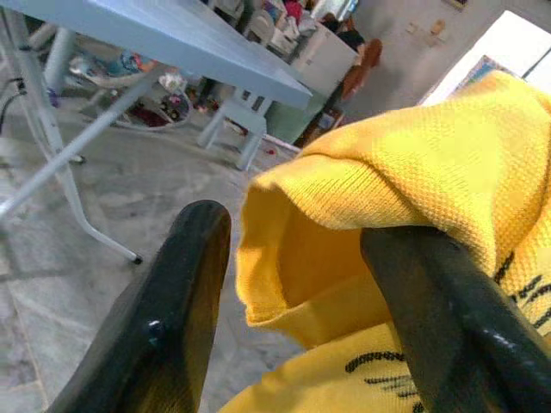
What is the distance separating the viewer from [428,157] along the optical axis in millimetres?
74

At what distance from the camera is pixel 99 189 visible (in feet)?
3.436

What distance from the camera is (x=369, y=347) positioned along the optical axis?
0.322 ft

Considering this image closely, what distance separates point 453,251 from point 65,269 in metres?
1.009

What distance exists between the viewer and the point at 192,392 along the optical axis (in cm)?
6.7

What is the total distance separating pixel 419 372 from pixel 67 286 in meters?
0.983

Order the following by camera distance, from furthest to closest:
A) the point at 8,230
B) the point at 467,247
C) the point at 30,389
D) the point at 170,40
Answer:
the point at 8,230
the point at 30,389
the point at 170,40
the point at 467,247

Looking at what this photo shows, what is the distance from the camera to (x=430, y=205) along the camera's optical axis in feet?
0.232

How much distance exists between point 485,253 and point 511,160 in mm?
25

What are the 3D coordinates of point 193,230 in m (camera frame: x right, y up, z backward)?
(-0.020, -0.005, -0.080)

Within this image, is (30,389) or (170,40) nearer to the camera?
(170,40)

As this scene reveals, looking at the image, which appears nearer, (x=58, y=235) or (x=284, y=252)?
(x=284, y=252)

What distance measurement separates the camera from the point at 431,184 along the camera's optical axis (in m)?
0.070

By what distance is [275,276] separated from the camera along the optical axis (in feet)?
0.390

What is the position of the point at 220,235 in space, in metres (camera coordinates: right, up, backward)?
(-0.014, -0.007, -0.088)

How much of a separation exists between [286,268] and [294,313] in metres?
0.015

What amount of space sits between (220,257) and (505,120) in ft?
0.250

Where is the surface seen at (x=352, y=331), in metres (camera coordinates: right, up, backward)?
(0.022, -0.038, -0.105)

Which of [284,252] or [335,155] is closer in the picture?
[335,155]

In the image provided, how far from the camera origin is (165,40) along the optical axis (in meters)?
0.520

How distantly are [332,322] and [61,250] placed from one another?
0.989m

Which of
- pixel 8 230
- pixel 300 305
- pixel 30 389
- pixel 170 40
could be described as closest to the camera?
pixel 300 305

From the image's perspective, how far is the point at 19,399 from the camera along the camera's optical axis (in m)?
0.685
